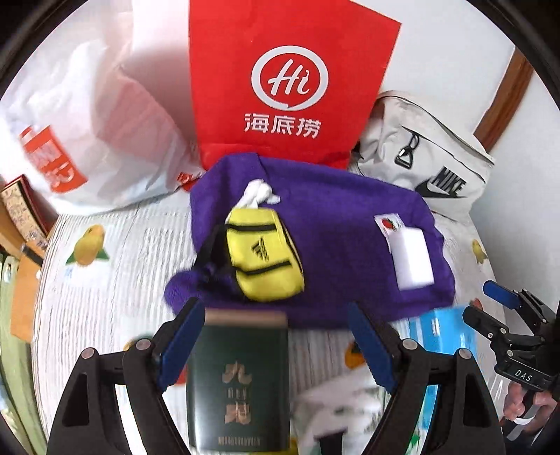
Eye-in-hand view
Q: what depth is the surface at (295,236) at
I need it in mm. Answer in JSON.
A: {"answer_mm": 266}
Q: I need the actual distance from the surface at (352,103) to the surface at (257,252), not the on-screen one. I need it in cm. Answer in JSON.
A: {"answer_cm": 21.3}
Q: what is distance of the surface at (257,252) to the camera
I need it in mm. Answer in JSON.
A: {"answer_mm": 222}
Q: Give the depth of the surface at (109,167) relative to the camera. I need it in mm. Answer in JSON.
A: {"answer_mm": 168}
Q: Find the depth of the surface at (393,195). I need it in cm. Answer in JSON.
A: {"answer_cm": 31.4}
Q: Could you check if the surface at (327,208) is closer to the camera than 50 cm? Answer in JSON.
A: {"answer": true}
